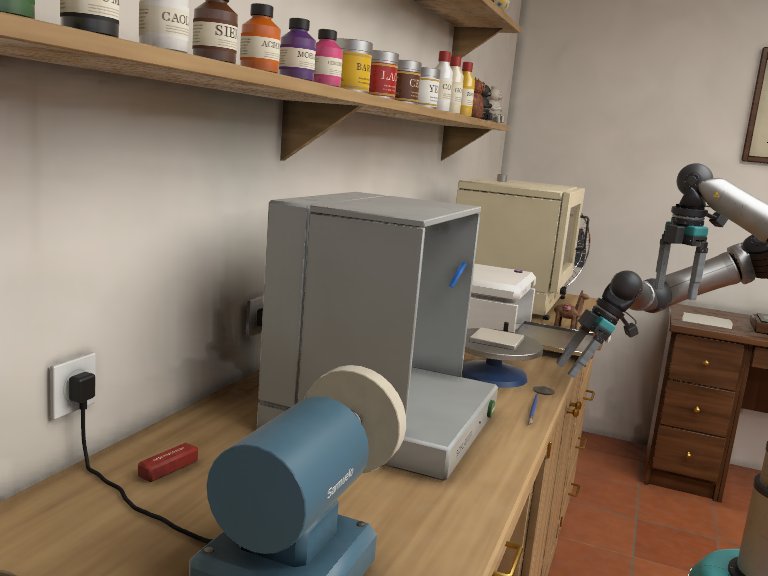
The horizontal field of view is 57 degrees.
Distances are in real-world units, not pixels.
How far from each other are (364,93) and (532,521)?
1039 millimetres

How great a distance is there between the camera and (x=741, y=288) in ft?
10.940

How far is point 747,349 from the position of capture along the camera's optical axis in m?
2.928

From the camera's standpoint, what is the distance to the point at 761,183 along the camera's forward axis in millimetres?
3233

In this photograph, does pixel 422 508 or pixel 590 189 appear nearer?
pixel 422 508

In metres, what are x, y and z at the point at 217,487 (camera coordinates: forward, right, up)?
(0.773, -0.182, -0.218)

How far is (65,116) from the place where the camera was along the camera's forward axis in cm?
99.4

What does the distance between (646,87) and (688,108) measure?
21.5cm

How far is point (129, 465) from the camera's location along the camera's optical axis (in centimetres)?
111.8

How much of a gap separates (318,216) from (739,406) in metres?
2.497

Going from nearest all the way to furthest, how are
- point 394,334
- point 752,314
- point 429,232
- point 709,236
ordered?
1. point 394,334
2. point 429,232
3. point 752,314
4. point 709,236

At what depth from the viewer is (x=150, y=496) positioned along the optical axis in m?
1.032

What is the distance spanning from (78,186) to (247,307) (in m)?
0.544

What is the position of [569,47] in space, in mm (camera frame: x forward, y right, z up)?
(3439, 900, 1167)

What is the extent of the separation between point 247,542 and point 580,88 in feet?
10.358

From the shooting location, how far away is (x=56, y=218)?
1.008 m

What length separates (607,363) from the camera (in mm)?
3620

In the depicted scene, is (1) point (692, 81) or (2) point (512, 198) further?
(1) point (692, 81)

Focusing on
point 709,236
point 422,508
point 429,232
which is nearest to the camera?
point 422,508

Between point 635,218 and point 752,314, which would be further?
point 635,218

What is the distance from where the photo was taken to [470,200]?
2.336 metres

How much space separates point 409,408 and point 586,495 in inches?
79.81

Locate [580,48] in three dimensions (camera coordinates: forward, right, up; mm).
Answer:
(3421, 949, 1157)
